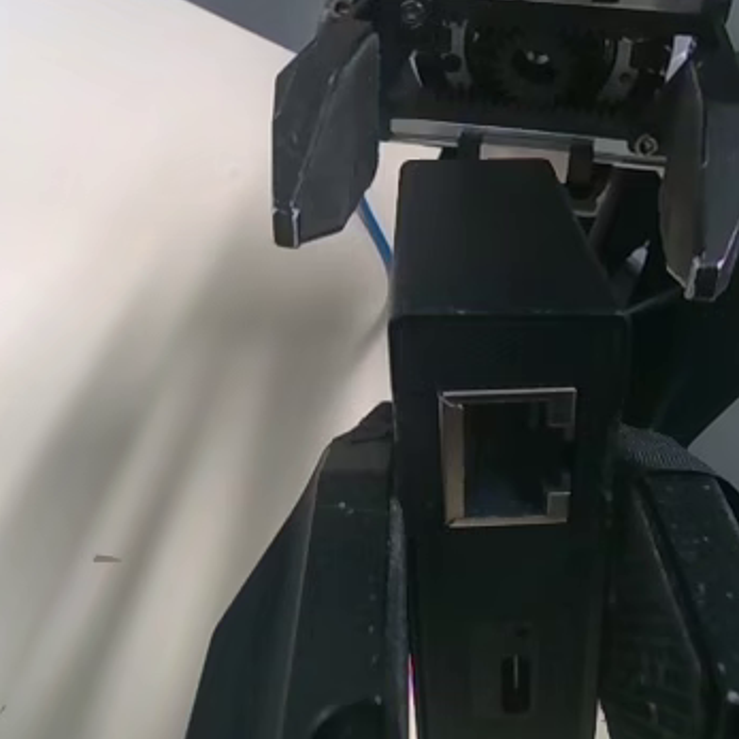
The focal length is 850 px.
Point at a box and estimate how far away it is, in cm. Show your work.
Location: (505, 450)
Edges: (395, 468), (610, 468)
Span in pixels = 610 − 395 = 215 px
Physical span ≈ 1.9 cm
Distance = focal length × physical span ÷ span in pixels = 850 × 1.9 ÷ 215 = 7.5 cm
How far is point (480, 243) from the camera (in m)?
0.088
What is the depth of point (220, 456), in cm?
26.4
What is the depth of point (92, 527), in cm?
22.3
